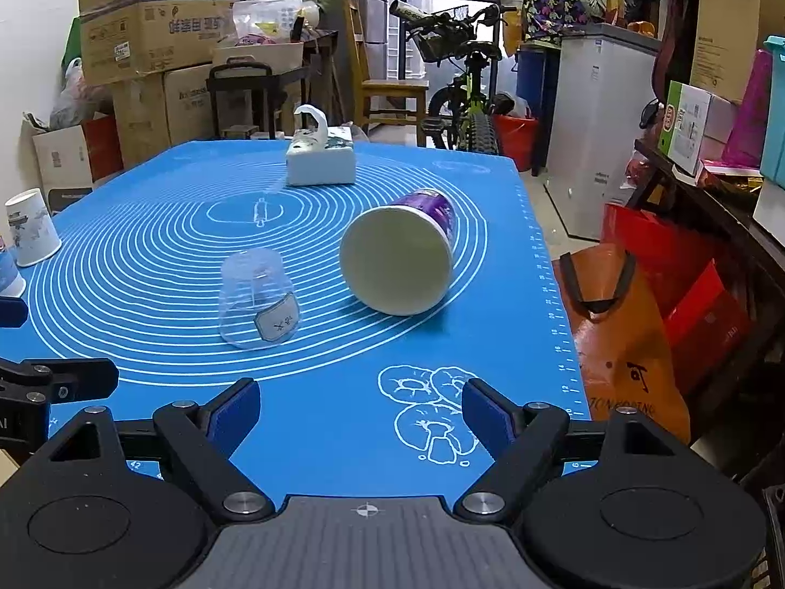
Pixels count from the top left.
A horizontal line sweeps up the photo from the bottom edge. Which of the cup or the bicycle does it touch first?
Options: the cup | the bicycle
the cup
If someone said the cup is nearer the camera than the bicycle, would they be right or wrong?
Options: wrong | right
right
